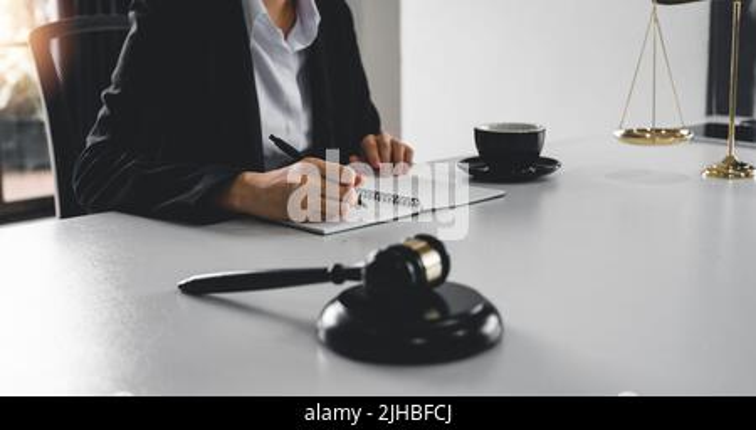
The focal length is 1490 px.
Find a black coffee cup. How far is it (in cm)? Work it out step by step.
Position in the image: (509, 143)
Opposite edges: (476, 145), (543, 143)
Span in pixels = √((543 - 476)² + (145 - 143)²) = 67 px
True span ≈ 8.1 cm
Distance from the camera = focal length · true span / span in pixels = 1490 · 8.1 / 67 = 180.1 cm
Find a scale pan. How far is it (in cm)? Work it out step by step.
Position in the image: (654, 136)
Opposite edges: (615, 136), (693, 136)
Span in pixels = 693 - 615 = 78 px
True span ≈ 9.7 cm
Distance from the camera = focal length · true span / span in pixels = 1490 · 9.7 / 78 = 185.3 cm
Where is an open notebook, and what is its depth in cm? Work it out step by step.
Position in the image: (402, 202)
Opposite edges: (286, 224), (504, 192)
Span in pixels = √((504 - 286)² + (224 - 192)²) = 220 px
True span ≈ 24.7 cm
Distance from the camera = focal length · true span / span in pixels = 1490 · 24.7 / 220 = 167.3 cm
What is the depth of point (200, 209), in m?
1.582
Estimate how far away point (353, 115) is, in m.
2.049
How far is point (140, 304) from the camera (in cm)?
130.7
